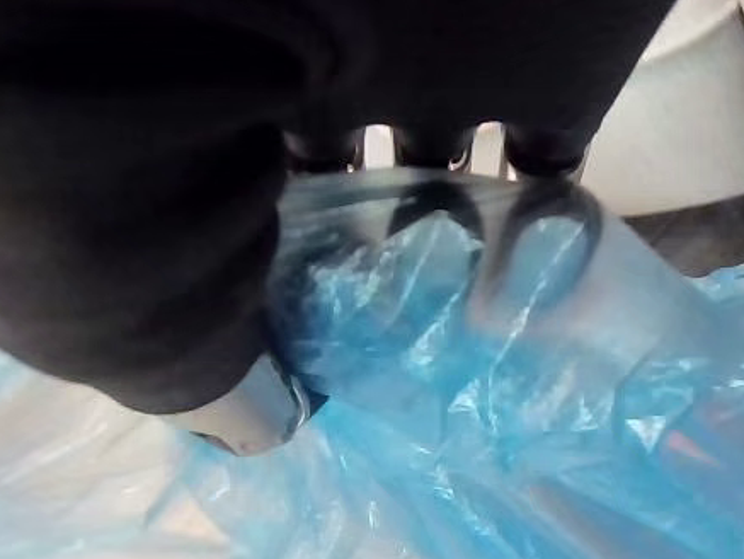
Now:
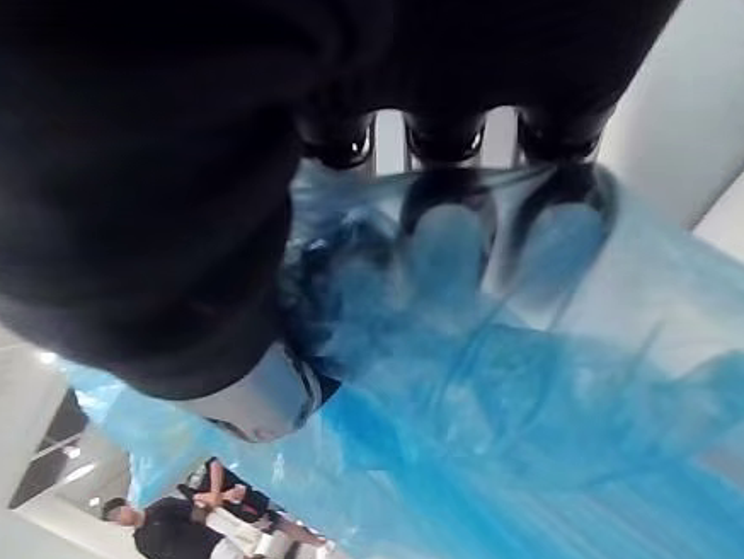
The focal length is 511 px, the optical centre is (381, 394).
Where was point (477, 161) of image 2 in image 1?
moved
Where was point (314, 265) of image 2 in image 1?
moved
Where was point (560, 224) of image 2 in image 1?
moved
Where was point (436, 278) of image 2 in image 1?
moved
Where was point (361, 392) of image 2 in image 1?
moved
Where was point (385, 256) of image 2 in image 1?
moved
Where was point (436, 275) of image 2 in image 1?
moved
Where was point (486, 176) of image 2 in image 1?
moved
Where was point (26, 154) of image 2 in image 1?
on the gripper
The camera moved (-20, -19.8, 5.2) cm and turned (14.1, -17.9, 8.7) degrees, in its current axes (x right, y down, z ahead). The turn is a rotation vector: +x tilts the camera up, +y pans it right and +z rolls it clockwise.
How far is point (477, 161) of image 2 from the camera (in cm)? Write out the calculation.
In image 1: it moved, so can't triangulate
Depth ≈ 10.2 cm
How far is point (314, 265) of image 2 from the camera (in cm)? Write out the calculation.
In image 1: it moved, so can't triangulate
Depth ≈ 11.1 cm
